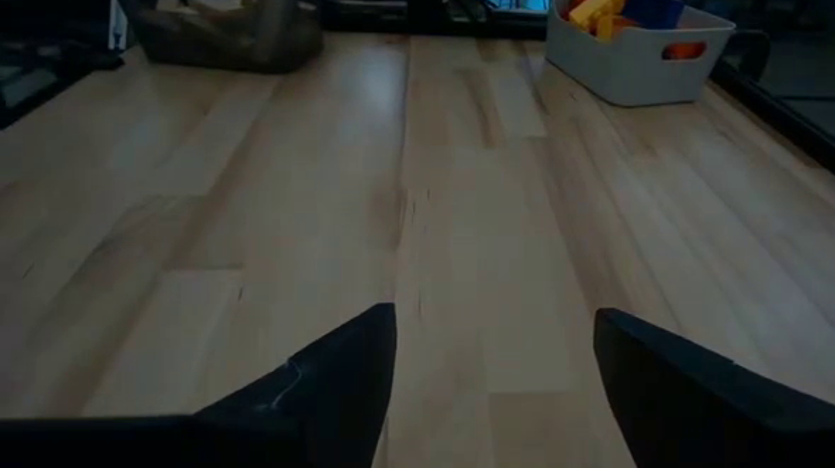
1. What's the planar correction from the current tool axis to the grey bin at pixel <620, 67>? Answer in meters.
Right by 0.159 meters / up by 0.061 meters.
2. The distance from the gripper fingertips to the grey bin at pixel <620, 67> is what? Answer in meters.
0.448 meters.
